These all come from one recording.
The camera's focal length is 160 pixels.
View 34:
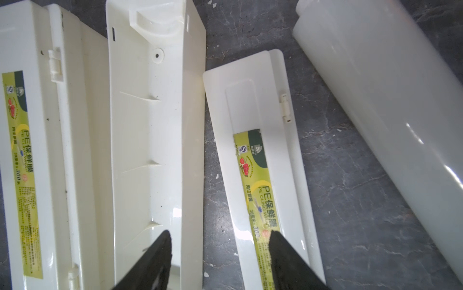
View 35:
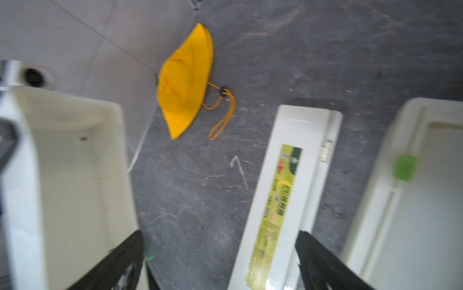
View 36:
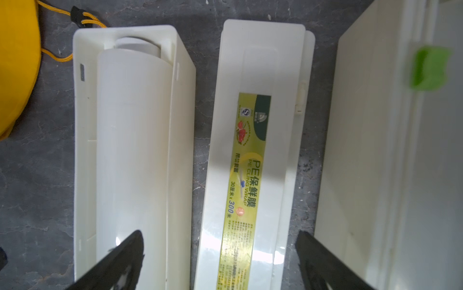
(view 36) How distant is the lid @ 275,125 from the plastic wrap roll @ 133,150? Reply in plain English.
Somewhere around 11.6 centimeters.
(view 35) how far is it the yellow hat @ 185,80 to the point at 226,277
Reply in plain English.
Estimated: 42.1 centimeters.
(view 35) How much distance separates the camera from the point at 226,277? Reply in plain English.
29.5 centimeters from the camera.
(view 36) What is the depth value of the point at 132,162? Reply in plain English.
Roughly 12.9 centimeters.
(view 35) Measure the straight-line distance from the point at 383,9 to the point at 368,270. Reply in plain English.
Around 34.8 centimeters.
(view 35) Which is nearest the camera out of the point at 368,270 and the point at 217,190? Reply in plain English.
The point at 368,270 is nearer the lens.
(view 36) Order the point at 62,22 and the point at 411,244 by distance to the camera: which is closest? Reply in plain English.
The point at 411,244, by the look of it.
